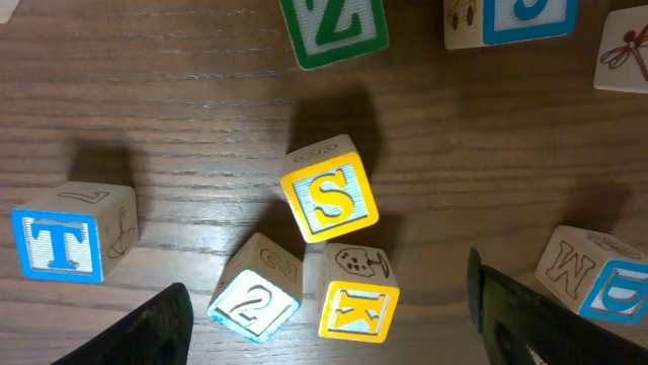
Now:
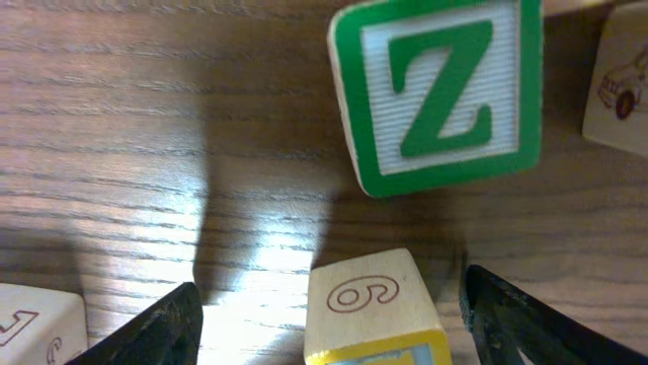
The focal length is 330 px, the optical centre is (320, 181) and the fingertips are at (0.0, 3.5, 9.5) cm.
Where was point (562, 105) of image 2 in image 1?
[430, 30]
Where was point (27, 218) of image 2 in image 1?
[98, 132]
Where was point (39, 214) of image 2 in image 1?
[106, 129]
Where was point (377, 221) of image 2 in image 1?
[326, 116]
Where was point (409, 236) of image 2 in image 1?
[349, 126]
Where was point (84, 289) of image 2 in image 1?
[135, 183]
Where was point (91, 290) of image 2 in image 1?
[140, 183]
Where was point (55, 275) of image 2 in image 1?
[115, 174]
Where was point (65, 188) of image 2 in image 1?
[122, 109]
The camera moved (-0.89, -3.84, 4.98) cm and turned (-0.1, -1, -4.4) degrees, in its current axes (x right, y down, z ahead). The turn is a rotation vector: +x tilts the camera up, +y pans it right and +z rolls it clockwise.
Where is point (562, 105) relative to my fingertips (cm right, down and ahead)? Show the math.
In image 1: (430, 30)
Lens distortion: small
With the camera's turn undone = (430, 30) rotated by (0.1, 1, 4.4) degrees = (448, 38)
Shift in x = 448 - 562 = -114 px
Pixels from centre = 448 - 320 = 128 px
Depth = (focal length * move right - pixels from centre * move ahead) / shift = (330 * (-0.89) - 128 * 4.98) / (-114) = (-293.7 - 637.44) / (-114) = -931.14 / (-114) = 8.2 cm
Right of the camera = (x - centre x) * depth / focal length = (562 - 320) * 8.2 / 330 = 6.0 cm
Down from the camera = (y - centre y) * depth / focal length = (105 - 181) * 8.2 / 330 = -1.9 cm
From the fingertips = (right, down, depth) - fingertips = (6.0, -1.9, 8.2) - (0.0, 3.5, 9.5) = (6.0, -5.4, -1.3) cm
Between the fingers? no
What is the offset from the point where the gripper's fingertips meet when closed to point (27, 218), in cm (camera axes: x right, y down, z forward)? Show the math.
In image 1: (98, 132)
Lens distortion: small
With the camera's turn undone = (98, 132) rotated by (0.1, 1, 4.4) degrees = (111, 115)
Shift in y = 115 - 218 = -103 px
Pixels from centre = 115 - 181 = -66 px
Depth = (focal length * move down - pixels from centre * move ahead) / shift = (330 * (-3.84) - (-66) * 4.98) / (-103) = (-1267.2 - (-328.68)) / (-103) = -938.52 / (-103) = 9.1 cm
Right of the camera = (x - centre x) * depth / focal length = (27 - 320) * 9.1 / 330 = -8.1 cm
Down from the camera = (y - centre y) * depth / focal length = (218 - 181) * 9.1 / 330 = 1.0 cm
From the fingertips = (right, down, depth) - fingertips = (-8.1, 1.0, 9.1) - (0.0, 3.5, 9.5) = (-8.1, -2.5, -0.4) cm
Between the fingers? no
